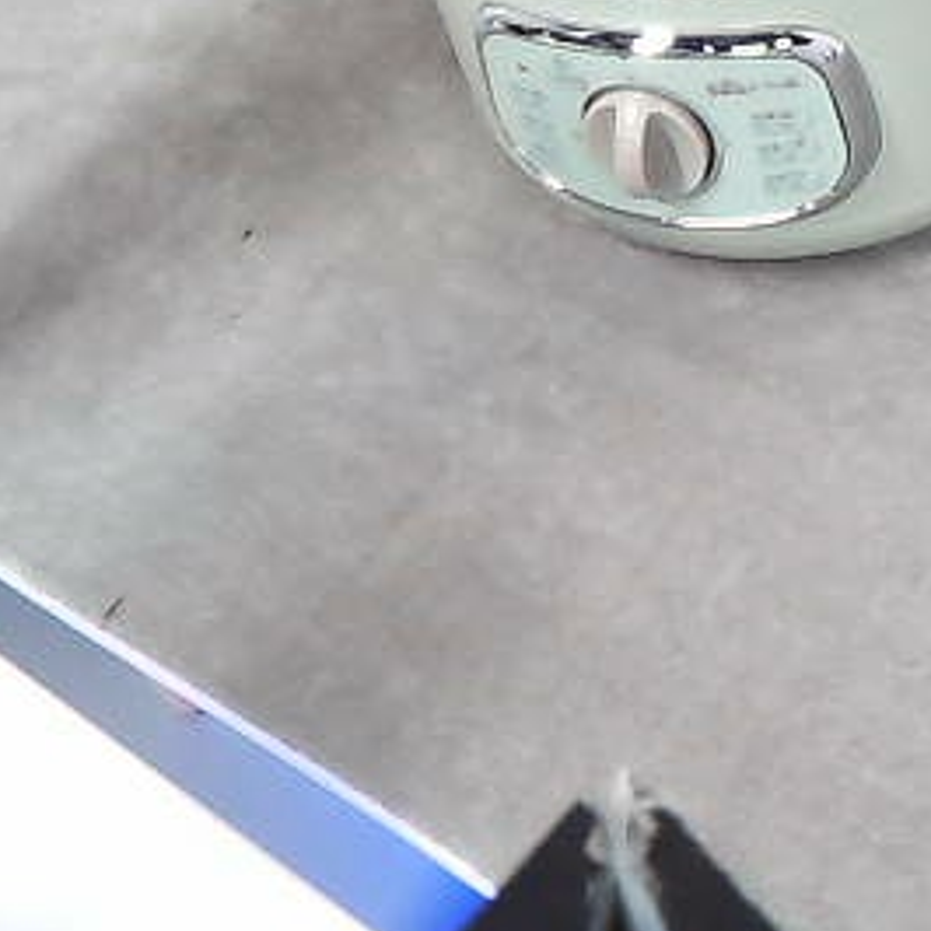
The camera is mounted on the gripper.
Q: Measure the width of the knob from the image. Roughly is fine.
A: 1 inch.
